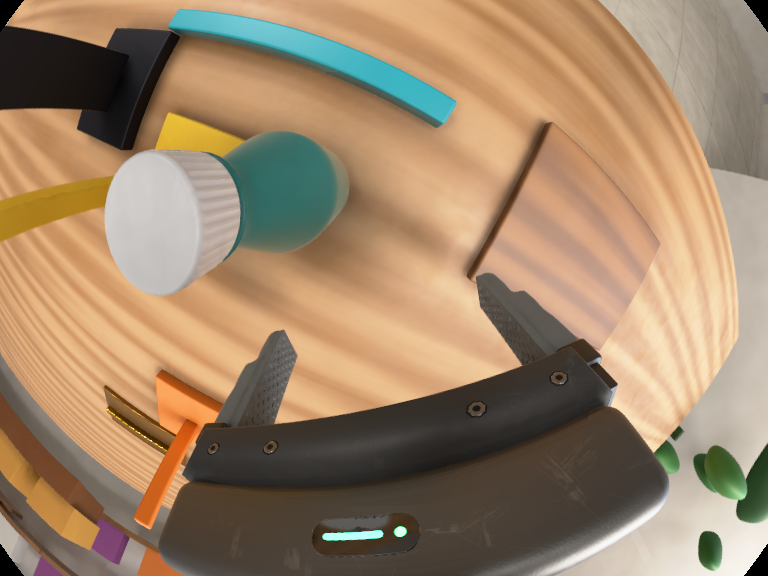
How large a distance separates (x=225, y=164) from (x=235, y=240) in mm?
17

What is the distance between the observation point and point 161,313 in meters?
0.20

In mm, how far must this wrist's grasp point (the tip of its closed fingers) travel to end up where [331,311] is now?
60

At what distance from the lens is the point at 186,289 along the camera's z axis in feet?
0.62

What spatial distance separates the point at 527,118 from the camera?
14.9 cm

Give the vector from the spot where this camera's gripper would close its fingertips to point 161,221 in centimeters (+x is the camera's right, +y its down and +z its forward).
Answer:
(-3.6, -2.9, -11.6)

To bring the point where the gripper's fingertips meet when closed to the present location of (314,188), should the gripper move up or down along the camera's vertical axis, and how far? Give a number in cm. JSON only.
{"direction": "up", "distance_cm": 5.2}

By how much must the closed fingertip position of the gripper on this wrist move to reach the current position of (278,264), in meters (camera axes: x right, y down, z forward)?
(-0.072, -0.034, 0.032)

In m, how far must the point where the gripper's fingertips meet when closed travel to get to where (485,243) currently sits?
0.09

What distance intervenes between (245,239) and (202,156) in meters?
0.03

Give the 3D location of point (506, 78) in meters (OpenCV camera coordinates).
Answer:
(0.083, -0.142, 0.138)

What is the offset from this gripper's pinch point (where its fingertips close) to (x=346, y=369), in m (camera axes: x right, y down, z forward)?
(-0.029, 0.050, 0.069)

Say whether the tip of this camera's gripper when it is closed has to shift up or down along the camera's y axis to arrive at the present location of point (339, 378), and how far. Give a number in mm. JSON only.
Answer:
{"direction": "down", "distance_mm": 59}

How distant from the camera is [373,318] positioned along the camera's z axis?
203 mm

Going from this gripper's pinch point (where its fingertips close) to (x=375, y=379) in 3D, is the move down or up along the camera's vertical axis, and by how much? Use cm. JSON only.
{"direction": "down", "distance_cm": 6.0}

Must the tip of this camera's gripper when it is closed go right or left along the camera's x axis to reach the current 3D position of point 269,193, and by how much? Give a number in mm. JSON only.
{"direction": "left", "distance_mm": 30}

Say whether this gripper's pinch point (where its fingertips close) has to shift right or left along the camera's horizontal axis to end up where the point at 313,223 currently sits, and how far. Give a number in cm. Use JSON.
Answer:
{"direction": "left", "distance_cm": 2.5}

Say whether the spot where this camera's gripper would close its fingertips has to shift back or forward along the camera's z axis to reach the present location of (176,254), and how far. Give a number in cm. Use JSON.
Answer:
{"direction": "back", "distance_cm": 11.4}

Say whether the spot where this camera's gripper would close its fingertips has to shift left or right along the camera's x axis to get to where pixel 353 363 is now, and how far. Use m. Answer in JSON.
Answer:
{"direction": "left", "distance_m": 0.023}

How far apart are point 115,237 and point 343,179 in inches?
4.33
